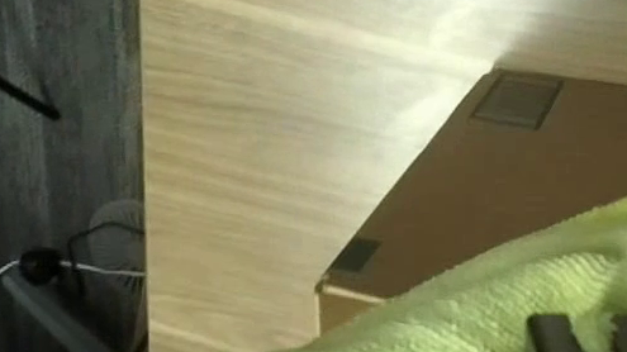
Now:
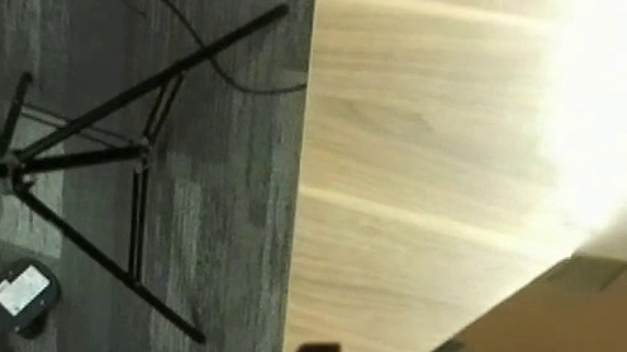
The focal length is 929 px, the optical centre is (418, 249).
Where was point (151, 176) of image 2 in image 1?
out of view
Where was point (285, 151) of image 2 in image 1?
out of view
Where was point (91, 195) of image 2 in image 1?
out of view
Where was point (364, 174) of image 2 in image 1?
out of view
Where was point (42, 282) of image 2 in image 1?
out of view
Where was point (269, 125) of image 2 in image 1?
out of view
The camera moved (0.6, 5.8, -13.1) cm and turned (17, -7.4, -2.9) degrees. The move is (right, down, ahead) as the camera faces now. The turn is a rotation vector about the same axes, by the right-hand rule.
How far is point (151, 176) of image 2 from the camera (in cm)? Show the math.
Match in image 1: out of view, so can't triangulate
Depth ≈ 181.3 cm
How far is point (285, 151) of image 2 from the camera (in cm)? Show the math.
Match in image 1: out of view, so can't triangulate
Depth ≈ 166.3 cm
